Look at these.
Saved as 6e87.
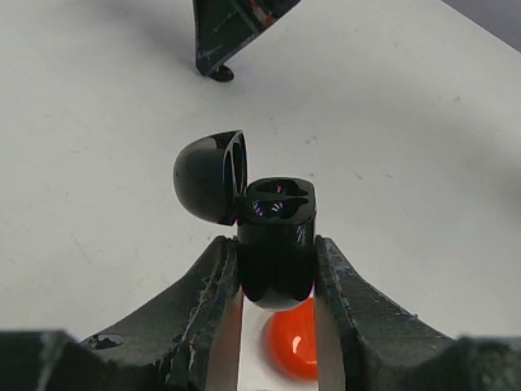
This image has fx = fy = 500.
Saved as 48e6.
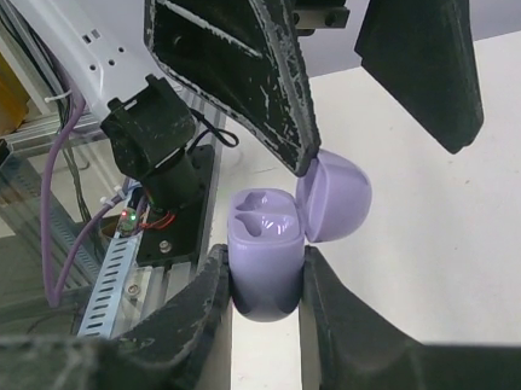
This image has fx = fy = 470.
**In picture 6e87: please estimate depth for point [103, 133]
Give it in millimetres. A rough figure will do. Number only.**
355

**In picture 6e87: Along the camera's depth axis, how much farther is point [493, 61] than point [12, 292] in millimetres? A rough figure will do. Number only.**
340

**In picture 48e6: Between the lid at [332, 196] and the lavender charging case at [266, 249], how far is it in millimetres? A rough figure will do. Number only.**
22

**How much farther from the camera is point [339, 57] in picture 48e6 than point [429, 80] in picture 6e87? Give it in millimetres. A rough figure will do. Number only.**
234

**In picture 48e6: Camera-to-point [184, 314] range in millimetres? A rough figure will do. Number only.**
90

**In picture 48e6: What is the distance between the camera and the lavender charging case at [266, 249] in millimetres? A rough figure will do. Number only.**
114

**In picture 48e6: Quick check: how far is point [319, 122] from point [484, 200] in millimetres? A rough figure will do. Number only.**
242

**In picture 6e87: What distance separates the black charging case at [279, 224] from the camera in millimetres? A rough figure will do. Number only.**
119

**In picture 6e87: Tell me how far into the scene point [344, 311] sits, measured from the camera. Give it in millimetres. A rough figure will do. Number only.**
89

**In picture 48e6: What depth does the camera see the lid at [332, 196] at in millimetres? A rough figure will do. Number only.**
118

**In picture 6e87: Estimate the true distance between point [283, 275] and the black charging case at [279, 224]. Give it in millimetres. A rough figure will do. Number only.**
15

